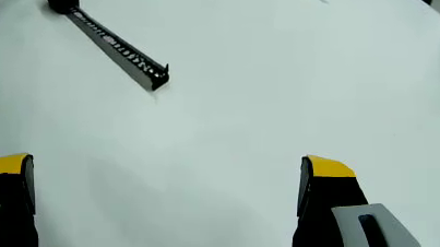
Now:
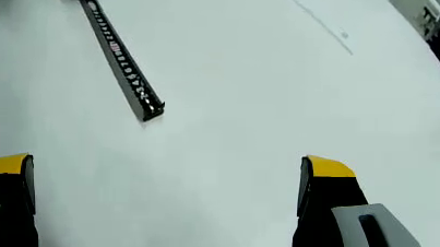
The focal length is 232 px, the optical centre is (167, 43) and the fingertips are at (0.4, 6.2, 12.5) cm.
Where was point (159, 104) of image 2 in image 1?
[163, 70]
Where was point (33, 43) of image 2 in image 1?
[29, 55]
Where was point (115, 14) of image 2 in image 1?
[101, 17]
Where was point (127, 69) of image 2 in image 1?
[125, 52]
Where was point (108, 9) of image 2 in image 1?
[93, 14]
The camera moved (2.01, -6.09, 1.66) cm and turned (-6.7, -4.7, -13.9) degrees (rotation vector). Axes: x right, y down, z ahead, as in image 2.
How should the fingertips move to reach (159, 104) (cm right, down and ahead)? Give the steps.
In image 1: (163, 70)
Lens distortion: small
Without the rotation = (163, 70) rotated by (6.7, 4.7, 13.9) degrees = (179, 44)
Parallax in y = 44 − 104 = -60 px
Pixels from centre = 44 − 43 = 1 px
Depth = (focal length × move down − pixels from centre × move ahead) ÷ parallax = (232 × (-6.09) − 1 × 1.66) ÷ (-60) = (-1412.88 − 1.66) ÷ (-60) = -1414.54 ÷ (-60) = 23.6 cm
Right of the camera = (x − centre x) × depth ÷ focal length = (159 − 167) × 23.6 ÷ 232 = -0.8 cm
Down from the camera = (y − centre y) × depth ÷ focal length = (104 − 43) × 23.6 ÷ 232 = 6.2 cm
From the fingertips = (right, down, depth) − fingertips = (-0.8, 6.2, 23.6) − (0.4, 6.2, 12.5) = (-1.2, 0.0, 11.1) cm
Between the fingers? no
